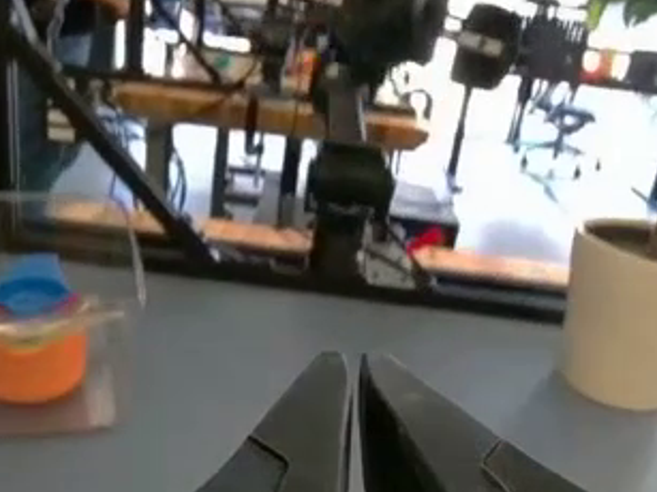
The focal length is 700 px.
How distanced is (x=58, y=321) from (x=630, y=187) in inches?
194.00

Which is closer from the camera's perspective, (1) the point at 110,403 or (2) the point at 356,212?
(1) the point at 110,403

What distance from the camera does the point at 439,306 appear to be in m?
0.736

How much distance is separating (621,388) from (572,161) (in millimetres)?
4805

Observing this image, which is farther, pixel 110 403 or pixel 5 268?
pixel 5 268

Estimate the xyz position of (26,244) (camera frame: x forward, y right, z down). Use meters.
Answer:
(0.709, -0.311, -0.001)

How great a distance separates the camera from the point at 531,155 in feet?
16.735

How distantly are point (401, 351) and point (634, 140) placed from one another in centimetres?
493.6

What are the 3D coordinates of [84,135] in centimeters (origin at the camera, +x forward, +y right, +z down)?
(75.5, -26.5, -11.9)

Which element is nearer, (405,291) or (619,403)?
(619,403)

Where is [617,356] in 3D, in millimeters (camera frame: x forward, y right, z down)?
(579, 236, 91)

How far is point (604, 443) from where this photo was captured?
539 mm

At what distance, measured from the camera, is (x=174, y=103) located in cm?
261.7

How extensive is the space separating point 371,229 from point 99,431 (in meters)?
0.369

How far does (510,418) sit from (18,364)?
0.368 metres

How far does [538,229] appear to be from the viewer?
3645mm

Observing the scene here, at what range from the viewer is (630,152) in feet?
16.450

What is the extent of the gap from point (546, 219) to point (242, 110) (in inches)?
77.86

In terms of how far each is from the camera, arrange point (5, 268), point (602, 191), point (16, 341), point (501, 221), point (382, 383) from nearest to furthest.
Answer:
point (382, 383), point (16, 341), point (5, 268), point (501, 221), point (602, 191)

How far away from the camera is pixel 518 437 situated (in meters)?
0.532

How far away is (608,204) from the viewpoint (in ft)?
14.158

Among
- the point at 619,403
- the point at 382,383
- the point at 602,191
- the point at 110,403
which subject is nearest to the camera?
the point at 382,383

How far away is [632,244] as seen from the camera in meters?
0.648
